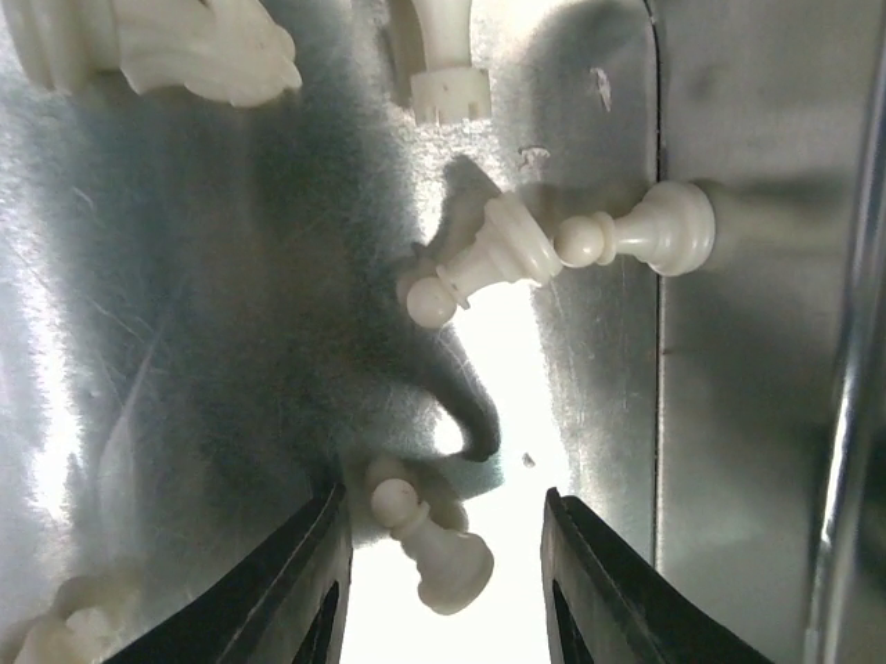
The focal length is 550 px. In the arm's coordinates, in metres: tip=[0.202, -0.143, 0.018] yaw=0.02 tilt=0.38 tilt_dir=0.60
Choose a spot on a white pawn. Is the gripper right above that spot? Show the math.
White pawn: pixel (453, 560)
Spot straight below the gripper: (436, 501)
Offset right in the picture ≈ 0.003 m
Offset up in the picture ≈ -0.011 m
Picture right, in the arm's axes = (cos(yaw), sin(yaw)) = (cos(0.02), sin(0.02)) = (1.000, 0.020)
Picture up, in the arm's axes = (-sin(yaw), cos(yaw)) = (-0.020, 1.000)
Move = offset right · picture right + offset up · picture up = 0.003 · (1.000, 0.020) + (-0.011) · (-0.020, 1.000) = (0.003, -0.011) m
Goal = tip + move = (0.202, -0.143) + (0.003, -0.011) = (0.205, -0.154) m
Length of the move = √(0.003² + (-0.011)²) = 0.011 m
Lined up (within 0.02 m)? 0.011 < 0.02, so yes
